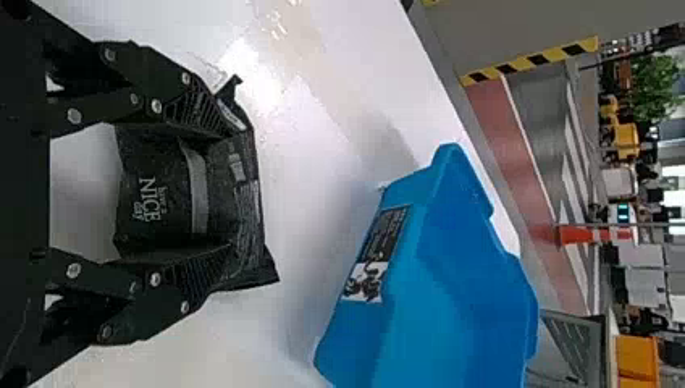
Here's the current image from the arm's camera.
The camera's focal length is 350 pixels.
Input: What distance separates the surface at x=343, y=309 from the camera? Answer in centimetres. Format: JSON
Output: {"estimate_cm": 26.5}
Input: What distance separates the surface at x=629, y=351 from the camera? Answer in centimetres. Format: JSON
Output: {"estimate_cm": 193.9}
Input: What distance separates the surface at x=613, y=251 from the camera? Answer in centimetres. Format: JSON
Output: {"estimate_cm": 733.4}
